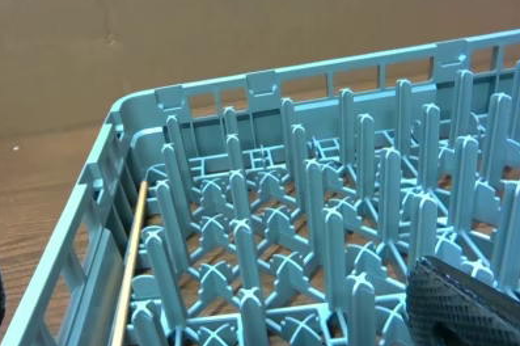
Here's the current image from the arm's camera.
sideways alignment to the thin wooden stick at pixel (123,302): left: 57 mm
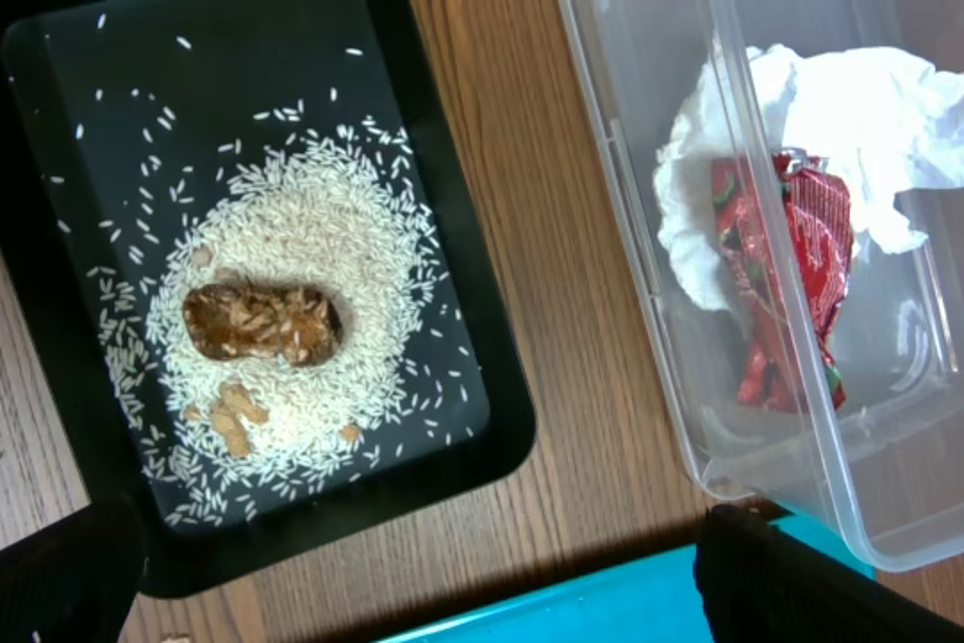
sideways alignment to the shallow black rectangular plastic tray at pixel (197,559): left: 103 mm
